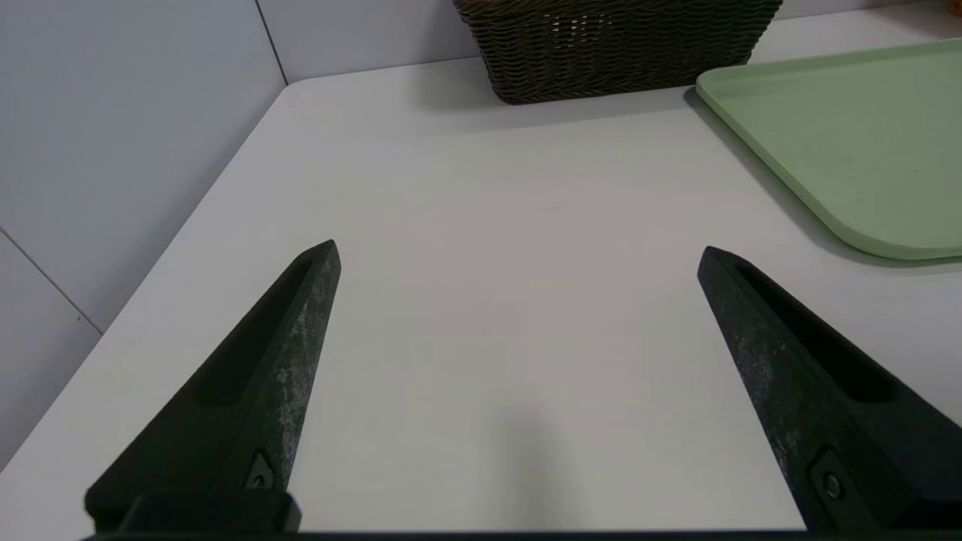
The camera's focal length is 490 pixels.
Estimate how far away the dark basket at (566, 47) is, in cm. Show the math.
Real size: about 24.2 cm
Opposite edges: (480, 51), (751, 51)
Apparent size = 751 - 480 = 271 px
Distance = focal length * real size / apparent size = 490 * 24.2 / 271 = 43.8 cm
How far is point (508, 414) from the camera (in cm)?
21.1
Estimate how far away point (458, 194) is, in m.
0.35
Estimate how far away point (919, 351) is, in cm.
21.1
